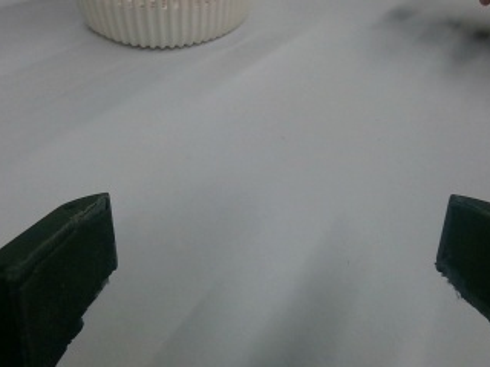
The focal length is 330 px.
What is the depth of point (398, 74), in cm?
27.4
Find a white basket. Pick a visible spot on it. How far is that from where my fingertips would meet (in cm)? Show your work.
Where the fingertips would meet: at (274, 205), depth: about 11.4 cm
White basket: at (146, 23), depth: about 23.6 cm
Forward = object depth - fingertip depth = 23.6 - 11.4 = 12.2 cm
Right of the fingertips: about -8.1 cm
Down from the fingertips: about -12.2 cm
Total distance = sqrt(forward^2 + right^2 + down^2) = sqrt(12.2^2 + (-8.1)^2 + (-12.2)^2) = 19.1 cm
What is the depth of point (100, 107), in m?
0.210
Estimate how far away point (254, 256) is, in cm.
15.3
